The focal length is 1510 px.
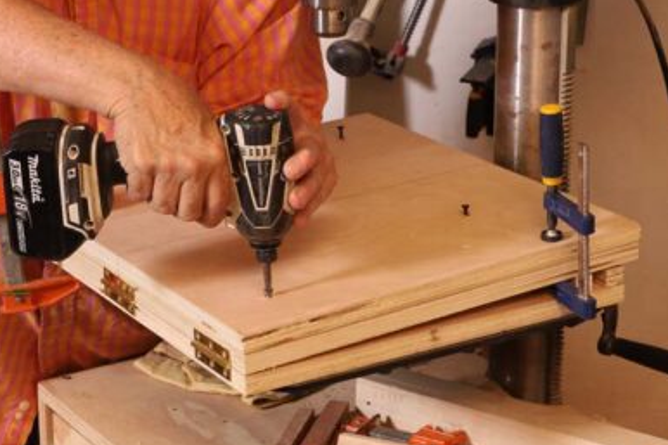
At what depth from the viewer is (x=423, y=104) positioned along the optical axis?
212cm

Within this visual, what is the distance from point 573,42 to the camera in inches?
55.9

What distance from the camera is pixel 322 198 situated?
123 centimetres

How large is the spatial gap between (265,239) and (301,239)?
0.11 m

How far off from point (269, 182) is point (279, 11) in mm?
386

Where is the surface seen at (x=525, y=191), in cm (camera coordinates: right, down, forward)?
(17, -3, 135)

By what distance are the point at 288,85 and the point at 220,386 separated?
305 millimetres

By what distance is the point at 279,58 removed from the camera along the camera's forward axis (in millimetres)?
1487

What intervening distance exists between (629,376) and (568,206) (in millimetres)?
1034

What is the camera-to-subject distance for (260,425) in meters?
1.37

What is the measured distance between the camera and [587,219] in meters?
1.19

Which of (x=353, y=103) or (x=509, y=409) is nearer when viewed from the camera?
(x=509, y=409)

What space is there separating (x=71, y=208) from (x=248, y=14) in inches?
15.9

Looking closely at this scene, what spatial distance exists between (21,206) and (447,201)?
0.38 m

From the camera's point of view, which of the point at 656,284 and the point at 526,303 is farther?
the point at 656,284

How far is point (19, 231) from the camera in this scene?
3.88ft

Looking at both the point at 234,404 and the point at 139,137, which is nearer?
the point at 139,137

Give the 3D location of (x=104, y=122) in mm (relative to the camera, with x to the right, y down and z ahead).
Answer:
(-218, -96, 1455)

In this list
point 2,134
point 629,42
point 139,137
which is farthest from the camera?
point 629,42

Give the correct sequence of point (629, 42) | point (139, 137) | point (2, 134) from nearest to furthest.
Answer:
point (139, 137), point (2, 134), point (629, 42)

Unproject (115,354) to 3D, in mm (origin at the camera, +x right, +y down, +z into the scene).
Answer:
(-221, 133, 1542)

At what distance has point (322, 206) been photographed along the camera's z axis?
133 centimetres

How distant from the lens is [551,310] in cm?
124
